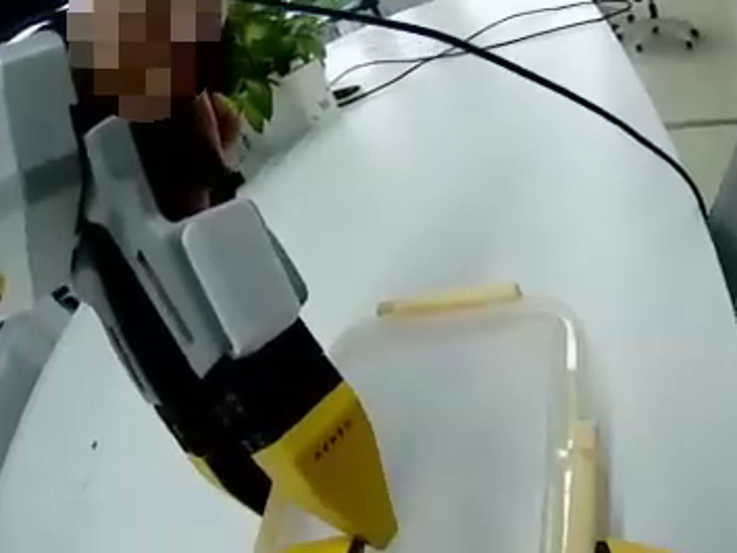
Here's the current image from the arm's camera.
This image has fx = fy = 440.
Q1. Range to pixel 471,30? A rough figure will do. Don't use digits.
A1. thirty-two inches

Q2. What's the depth to the long white bench seen at 444,177? A rough figure will do. Don't use digits.
A2. sixteen inches

Q3. From the camera's viewpoint, is pixel 423,96 closer in than pixel 656,84?
A3. yes

Q4. Pixel 615,418 vs pixel 477,348: is the first one farther from the camera?
A4. no

Q5. How far does pixel 213,183 lie from the point of view of this shot? A rough figure will do. Don't use digits.
A5. four inches

Q6. What's the range from the camera to pixel 492,173? A rough figure will do. Don't use digits.
A6. fourteen inches

